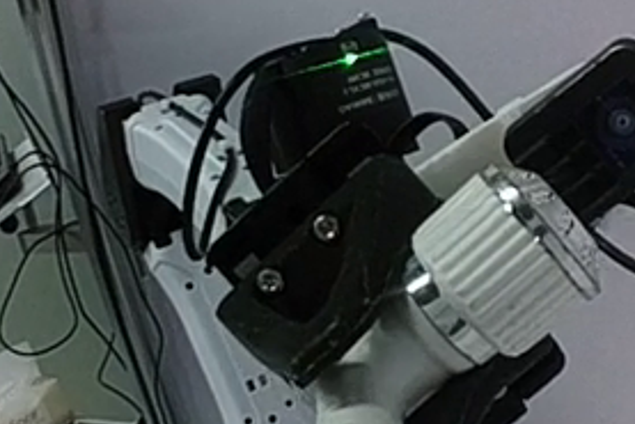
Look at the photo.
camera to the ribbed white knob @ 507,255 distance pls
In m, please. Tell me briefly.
The z-distance from the camera to the ribbed white knob @ 507,255 is 0.162 m.

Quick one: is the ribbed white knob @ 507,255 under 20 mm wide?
No.

